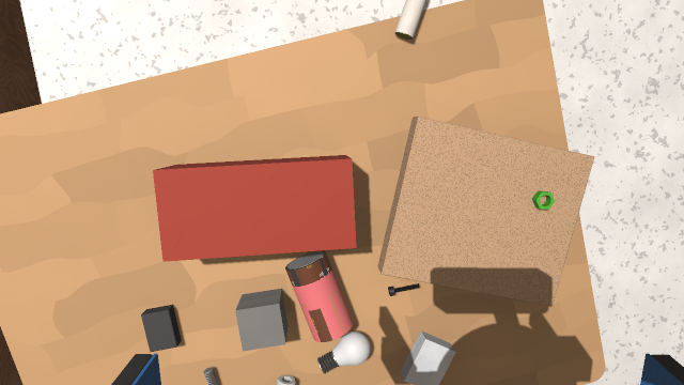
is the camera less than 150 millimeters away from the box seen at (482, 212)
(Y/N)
N
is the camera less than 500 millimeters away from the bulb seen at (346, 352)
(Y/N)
Y
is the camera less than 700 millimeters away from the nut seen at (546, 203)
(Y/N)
Y
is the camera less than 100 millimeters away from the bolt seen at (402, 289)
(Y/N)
N
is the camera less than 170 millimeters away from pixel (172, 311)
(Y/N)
N
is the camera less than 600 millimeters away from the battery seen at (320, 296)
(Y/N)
Y
